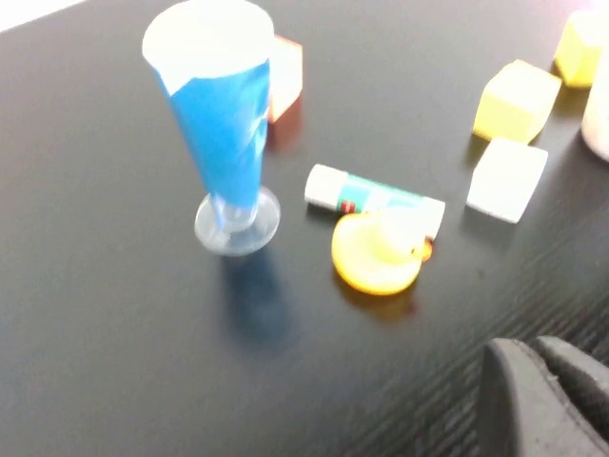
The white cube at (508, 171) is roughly 0.04 meters across.
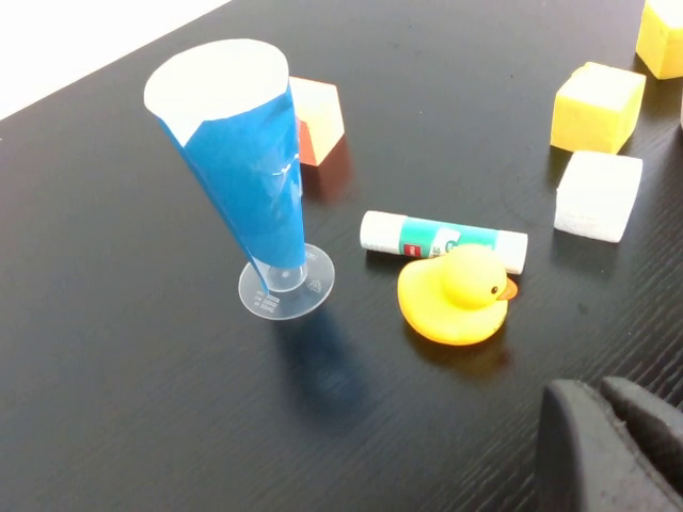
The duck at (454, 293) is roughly 0.05 meters across.
